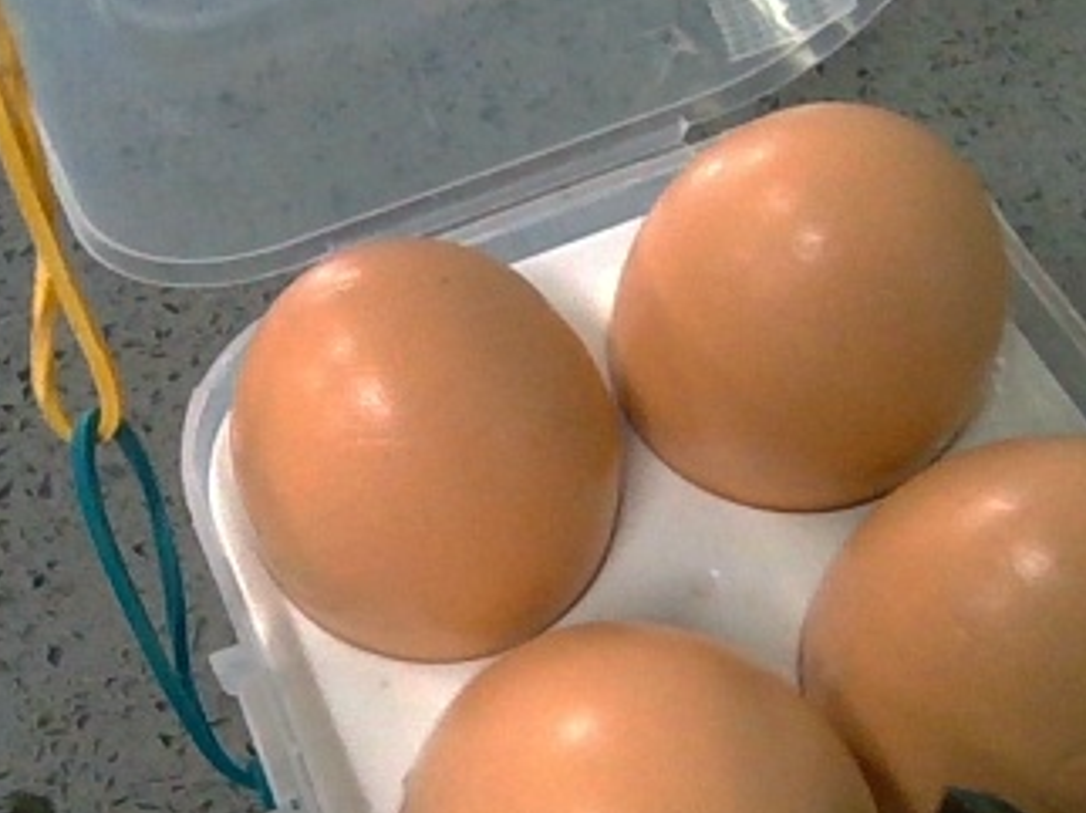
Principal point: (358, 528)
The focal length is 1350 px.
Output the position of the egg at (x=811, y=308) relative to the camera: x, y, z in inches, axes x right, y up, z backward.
(1.8, 0.9, -5.4)
